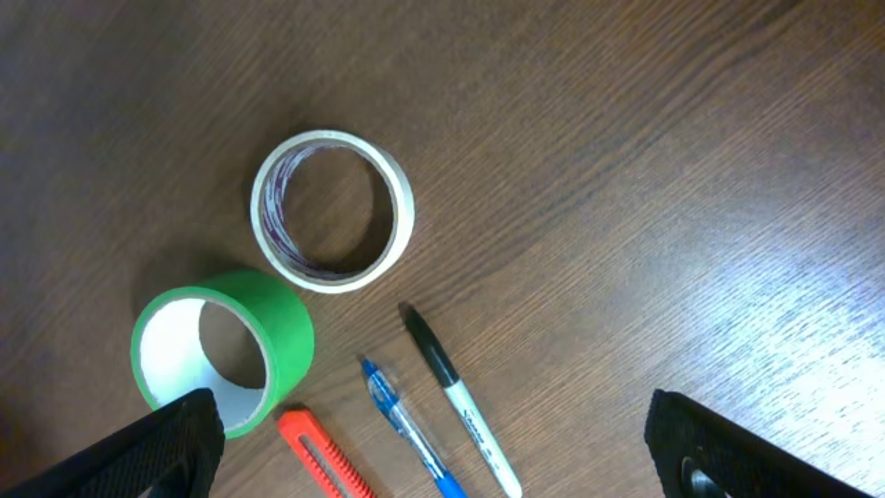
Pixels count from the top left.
For the red cutter seen at 318,451, give the up-or-down offset from the gripper's boresight in the wrist image.
down: 173 millimetres
how far is the blue plastic pen seen at 389,403 away from the gripper tips
197 millimetres
On which side, left or right, of the fingers is the red cutter seen at 318,451?
left
What is the forward (approach-axis) distance from the jaw tips to the red cutter seen at 318,451?
139 millimetres
